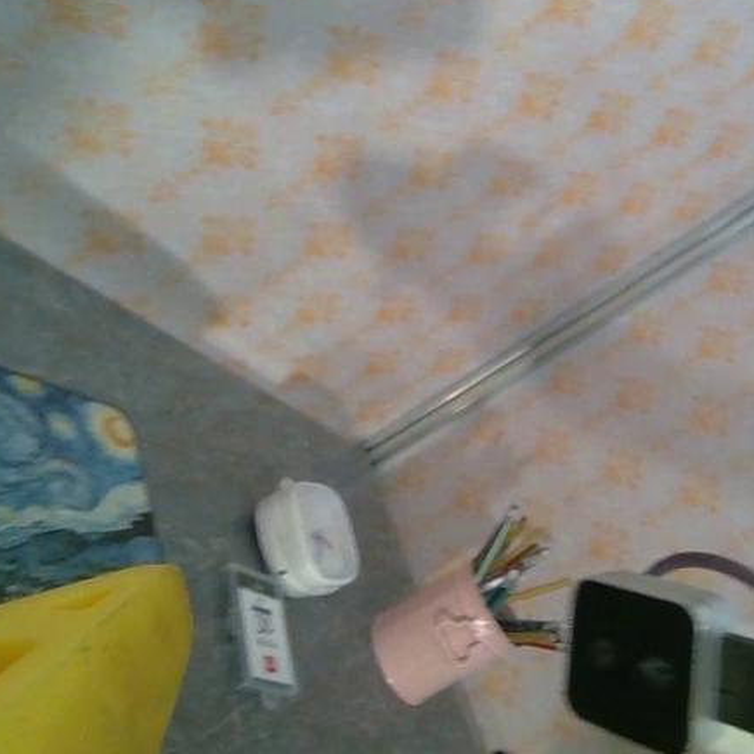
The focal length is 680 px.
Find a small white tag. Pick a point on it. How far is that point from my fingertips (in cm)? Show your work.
Where the fingertips would meet: at (480, 591), depth: about 9.4 cm
Small white tag: at (262, 614), depth: about 49.3 cm
Forward = object depth - fingertip depth = 49.3 - 9.4 = 39.9 cm
Right of the fingertips: about -15.3 cm
Down from the fingertips: about 16.5 cm
Total distance = sqrt(forward^2 + right^2 + down^2) = sqrt(39.9^2 + (-15.3)^2 + 16.5^2) = 45.8 cm
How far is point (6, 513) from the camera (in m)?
0.272
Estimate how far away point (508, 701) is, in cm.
76.3
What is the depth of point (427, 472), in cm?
93.4
